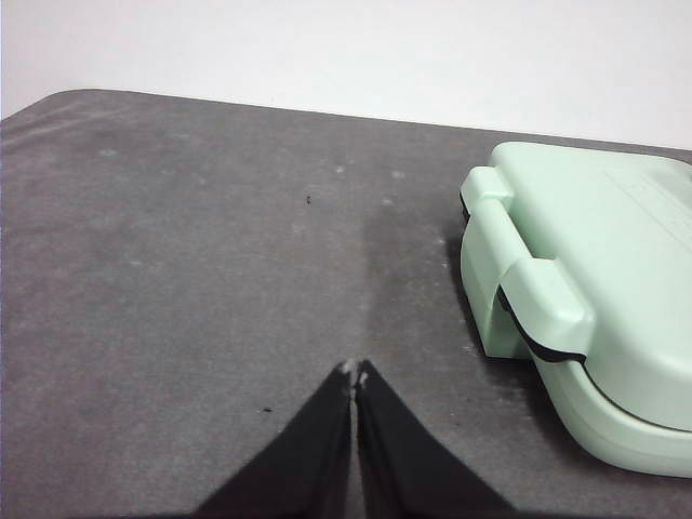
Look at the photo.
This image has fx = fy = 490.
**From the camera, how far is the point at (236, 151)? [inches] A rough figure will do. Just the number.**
21

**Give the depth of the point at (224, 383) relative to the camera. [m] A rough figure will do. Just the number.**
0.27

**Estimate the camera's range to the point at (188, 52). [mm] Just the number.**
647

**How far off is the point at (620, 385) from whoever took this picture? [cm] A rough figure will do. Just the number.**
20

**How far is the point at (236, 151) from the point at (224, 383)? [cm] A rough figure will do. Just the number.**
33

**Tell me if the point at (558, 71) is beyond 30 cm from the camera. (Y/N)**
Y.

